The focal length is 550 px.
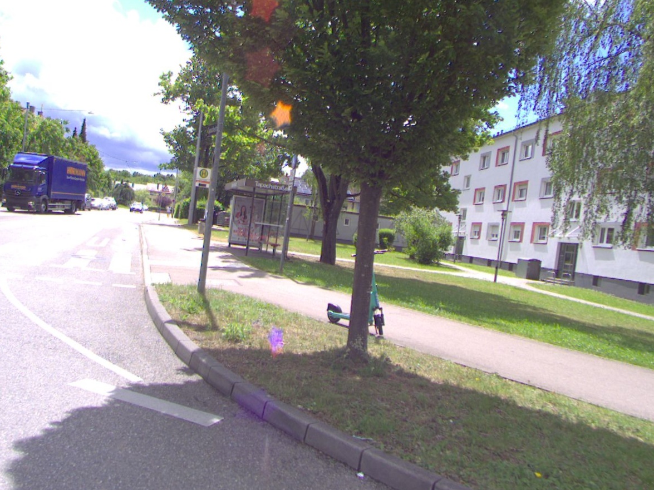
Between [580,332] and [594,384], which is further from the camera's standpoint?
[580,332]

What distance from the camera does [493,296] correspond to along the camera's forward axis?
65.8 feet

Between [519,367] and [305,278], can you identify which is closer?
[519,367]

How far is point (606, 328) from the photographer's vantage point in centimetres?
1473

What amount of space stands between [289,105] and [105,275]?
302 inches

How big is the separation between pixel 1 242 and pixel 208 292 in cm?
900

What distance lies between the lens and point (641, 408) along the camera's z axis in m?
6.39

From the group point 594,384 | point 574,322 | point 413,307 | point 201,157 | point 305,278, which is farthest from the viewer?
point 201,157

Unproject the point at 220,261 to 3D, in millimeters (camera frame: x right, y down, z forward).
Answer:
(-3086, 462, 15627)

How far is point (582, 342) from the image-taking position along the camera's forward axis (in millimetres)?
10252

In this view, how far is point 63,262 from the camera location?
40.6 feet

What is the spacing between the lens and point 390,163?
5.48 metres

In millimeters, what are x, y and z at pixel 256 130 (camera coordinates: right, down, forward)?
(-2915, -4527, 22278)

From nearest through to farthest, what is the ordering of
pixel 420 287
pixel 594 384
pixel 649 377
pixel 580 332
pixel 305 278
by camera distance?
pixel 594 384 < pixel 649 377 < pixel 580 332 < pixel 305 278 < pixel 420 287

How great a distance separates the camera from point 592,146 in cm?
1474

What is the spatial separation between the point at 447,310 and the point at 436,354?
173 inches

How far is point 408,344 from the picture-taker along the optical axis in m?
7.98

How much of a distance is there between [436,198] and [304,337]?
1512 cm

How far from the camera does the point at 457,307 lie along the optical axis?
1292 cm

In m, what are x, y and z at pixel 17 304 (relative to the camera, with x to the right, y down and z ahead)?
(-4.36, 0.82, 7.28)

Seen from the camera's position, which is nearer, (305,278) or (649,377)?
(649,377)

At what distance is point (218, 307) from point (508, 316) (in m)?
7.48

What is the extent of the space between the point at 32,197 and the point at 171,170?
11882mm
